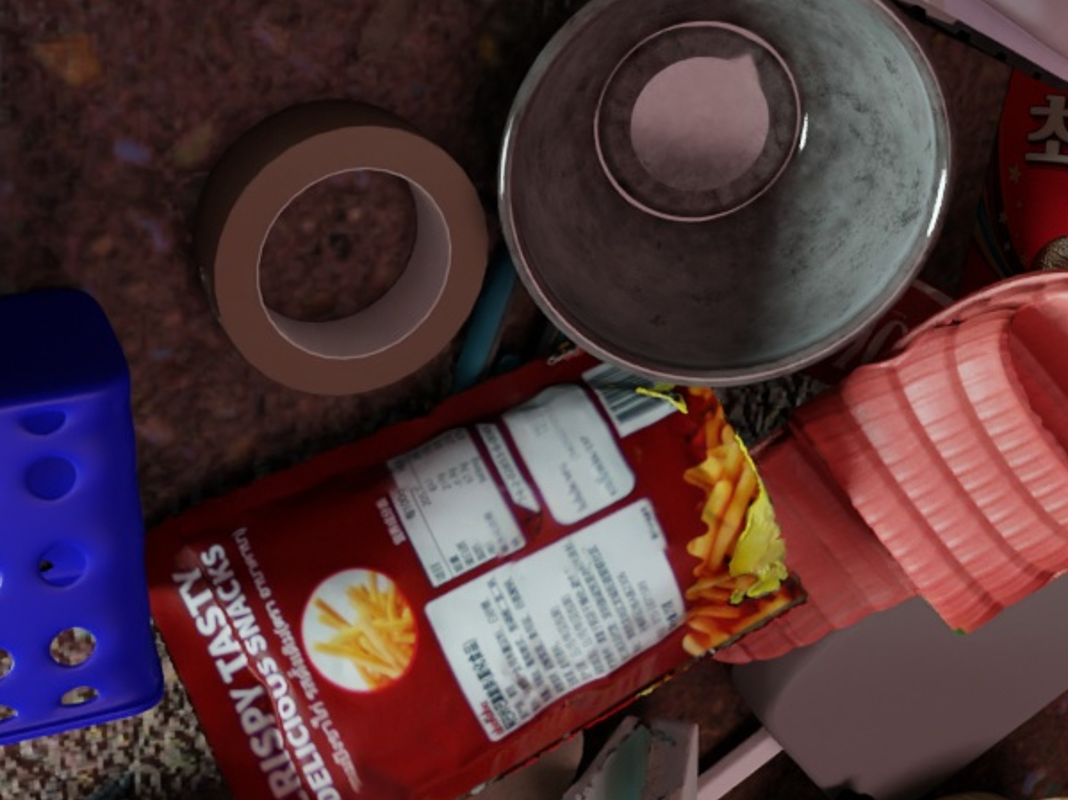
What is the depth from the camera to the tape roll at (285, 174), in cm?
54.2
